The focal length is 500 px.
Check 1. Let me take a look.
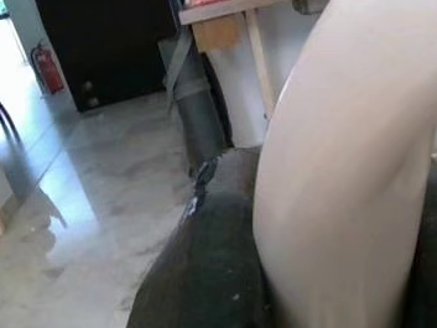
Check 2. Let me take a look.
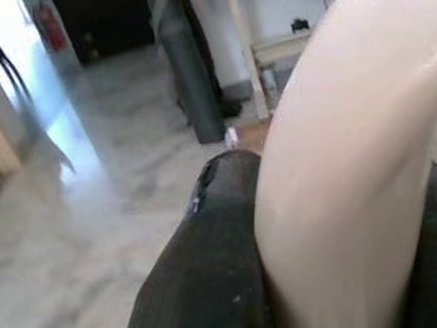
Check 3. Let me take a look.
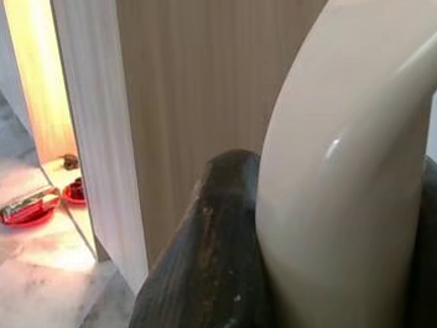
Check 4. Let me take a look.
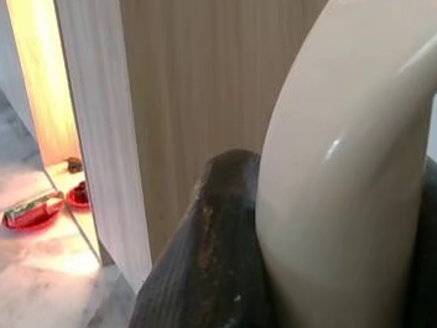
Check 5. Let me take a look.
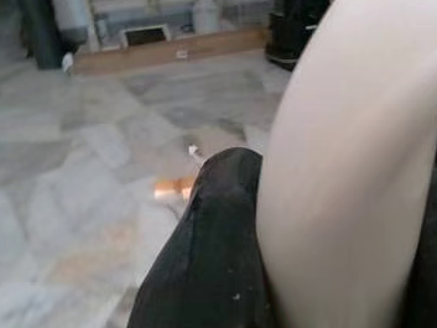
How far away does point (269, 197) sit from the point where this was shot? 6 centimeters.
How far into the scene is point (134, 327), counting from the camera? 6 centimeters.
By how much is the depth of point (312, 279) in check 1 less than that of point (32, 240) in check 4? 133 centimeters.
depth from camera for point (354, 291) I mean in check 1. 6 centimeters.
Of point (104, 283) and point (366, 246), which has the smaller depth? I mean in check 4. Point (366, 246).
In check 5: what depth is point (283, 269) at 6 centimeters.
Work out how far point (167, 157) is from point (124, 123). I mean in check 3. 9 centimeters.
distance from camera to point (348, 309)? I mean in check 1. 6 centimeters.
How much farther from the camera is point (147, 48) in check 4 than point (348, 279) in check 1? 67 centimeters.
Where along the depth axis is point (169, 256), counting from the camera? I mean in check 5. 7 centimeters.
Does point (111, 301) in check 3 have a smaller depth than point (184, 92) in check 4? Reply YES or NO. NO.
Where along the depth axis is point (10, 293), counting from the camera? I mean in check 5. 113 centimeters.
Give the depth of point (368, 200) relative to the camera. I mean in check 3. 5 centimeters.
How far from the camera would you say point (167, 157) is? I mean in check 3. 82 centimeters.
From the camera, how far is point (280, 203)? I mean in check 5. 6 centimeters.
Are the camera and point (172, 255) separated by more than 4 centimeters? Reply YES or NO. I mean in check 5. YES.
